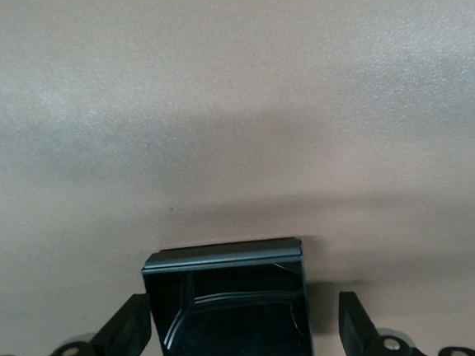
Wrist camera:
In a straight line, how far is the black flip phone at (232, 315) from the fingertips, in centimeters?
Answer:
The fingertips are 2.5 cm from the black flip phone at (232, 315).
